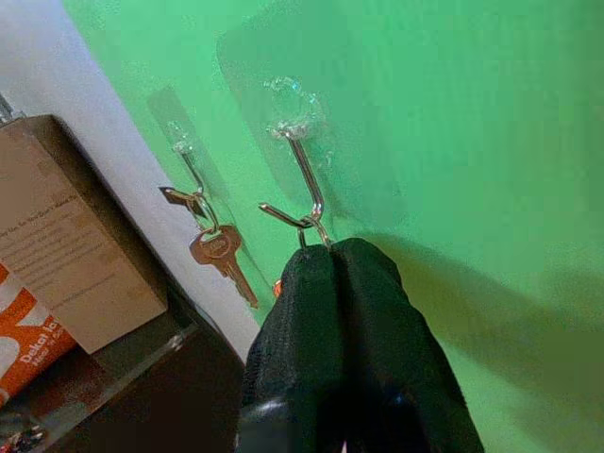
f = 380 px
For this image, determine the depth of the spot at [51, 280].
roughly 645 mm
Can you tell me which is farther away, the spot at [359, 196] or the spot at [102, 328]?
the spot at [102, 328]
Please report the distance between the lens and the brass key at pixel [225, 259].
roughly 197 mm
